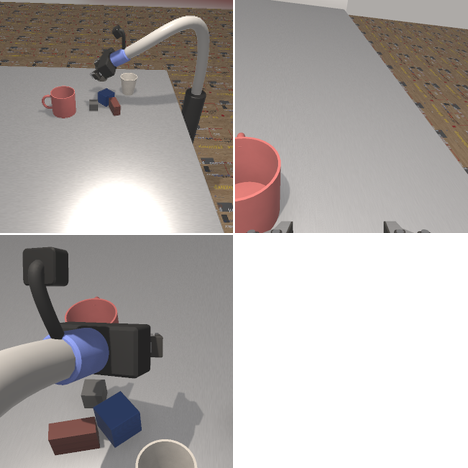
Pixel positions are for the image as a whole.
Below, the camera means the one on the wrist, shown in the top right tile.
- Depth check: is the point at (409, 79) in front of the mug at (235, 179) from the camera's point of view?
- No.
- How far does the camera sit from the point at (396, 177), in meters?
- ~0.408 m.
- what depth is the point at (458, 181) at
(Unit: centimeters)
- ~42.9 cm.
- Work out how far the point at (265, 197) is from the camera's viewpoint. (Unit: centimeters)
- ~24.7 cm.
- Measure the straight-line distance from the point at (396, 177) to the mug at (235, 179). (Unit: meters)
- ~0.252 m.
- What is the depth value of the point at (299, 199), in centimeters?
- ~33.7 cm.
